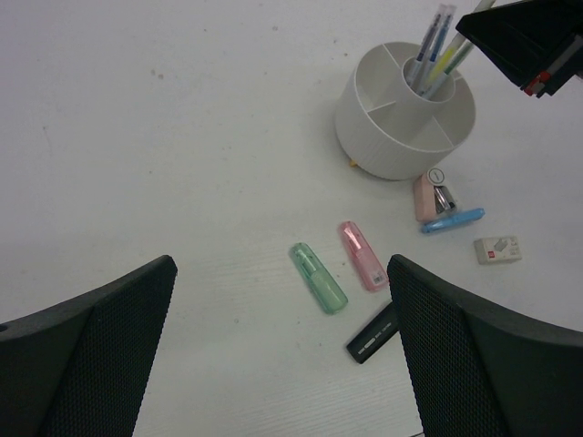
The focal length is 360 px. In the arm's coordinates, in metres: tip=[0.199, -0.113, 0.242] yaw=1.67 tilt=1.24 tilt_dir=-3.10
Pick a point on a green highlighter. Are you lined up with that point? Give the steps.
Green highlighter: at (332, 299)
Spot straight below the gripper: (241, 330)
Error right in the picture ≈ 0.094 m
Error up in the picture ≈ 0.033 m
Picture right, in the arm's axes = (cos(yaw), sin(yaw)) = (cos(1.67), sin(1.67)) = (-0.099, 0.995)
Picture up, in the arm's axes = (-sin(yaw), cos(yaw)) = (-0.995, -0.099)
Move = error right × picture right + error up × picture up = 0.094 × (-0.099, 0.995) + 0.033 × (-0.995, -0.099) = (-0.042, 0.090) m
Target = tip + move = (0.199, -0.113) + (-0.042, 0.090) = (0.157, -0.023) m
Length of the move = √((-0.042)² + 0.090²) = 0.099 m
Lined up (within 0.02 m)? 0.099 ≥ 0.02, so no
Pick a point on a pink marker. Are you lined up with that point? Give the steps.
Pink marker: at (373, 275)
Spot straight below the gripper: (241, 330)
Error right in the picture ≈ 0.142 m
Error up in the picture ≈ 0.061 m
Picture right, in the arm's axes = (cos(yaw), sin(yaw)) = (cos(1.67), sin(1.67)) = (-0.099, 0.995)
Picture up, in the arm's axes = (-sin(yaw), cos(yaw)) = (-0.995, -0.099)
Move = error right × picture right + error up × picture up = 0.142 × (-0.099, 0.995) + 0.061 × (-0.995, -0.099) = (-0.075, 0.135) m
Target = tip + move = (0.199, -0.113) + (-0.075, 0.135) = (0.124, 0.022) m
Length of the move = √((-0.075)² + 0.135²) = 0.154 m
Lined up (within 0.02 m)? 0.154 ≥ 0.02, so no
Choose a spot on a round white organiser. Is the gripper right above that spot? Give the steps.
Round white organiser: at (377, 123)
Spot straight below the gripper: (241, 330)
Error right in the picture ≈ 0.134 m
Error up in the picture ≈ 0.221 m
Picture right, in the arm's axes = (cos(yaw), sin(yaw)) = (cos(1.67), sin(1.67)) = (-0.099, 0.995)
Picture up, in the arm's axes = (-sin(yaw), cos(yaw)) = (-0.995, -0.099)
Move = error right × picture right + error up × picture up = 0.134 × (-0.099, 0.995) + 0.221 × (-0.995, -0.099) = (-0.233, 0.111) m
Target = tip + move = (0.199, -0.113) + (-0.233, 0.111) = (-0.034, -0.002) m
Length of the move = √((-0.233)² + 0.111²) = 0.258 m
Lined up (within 0.02 m)? 0.258 ≥ 0.02, so no
